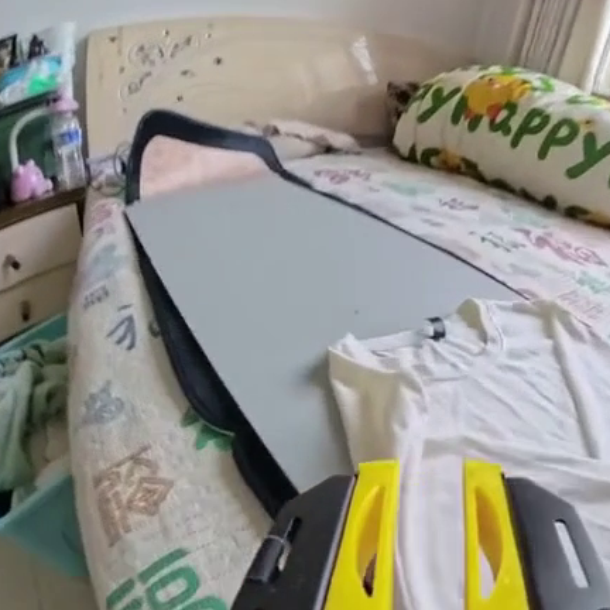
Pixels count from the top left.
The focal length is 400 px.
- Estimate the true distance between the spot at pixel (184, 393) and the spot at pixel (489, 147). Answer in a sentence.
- Measured in 3D, the distance from the spot at pixel (184, 393) to the spot at pixel (489, 147) is 1.452 metres.
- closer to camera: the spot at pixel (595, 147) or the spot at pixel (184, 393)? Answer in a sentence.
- Of the spot at pixel (595, 147) and the spot at pixel (184, 393), the shallower in depth is the spot at pixel (184, 393).
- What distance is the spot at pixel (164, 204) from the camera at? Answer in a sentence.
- Looking through the camera, the spot at pixel (164, 204) is about 1.048 metres away.
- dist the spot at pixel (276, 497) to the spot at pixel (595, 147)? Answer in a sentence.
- The spot at pixel (595, 147) lies at a distance from the spot at pixel (276, 497) of about 1.457 metres.
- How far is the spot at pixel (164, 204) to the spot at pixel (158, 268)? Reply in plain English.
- Straight-line distance, the spot at pixel (164, 204) to the spot at pixel (158, 268): 0.456 metres.
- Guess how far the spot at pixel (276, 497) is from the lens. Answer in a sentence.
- The z-distance from the camera to the spot at pixel (276, 497) is 0.278 metres.
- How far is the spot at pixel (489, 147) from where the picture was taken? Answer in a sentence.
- From the look of it, the spot at pixel (489, 147) is 1.404 metres from the camera.
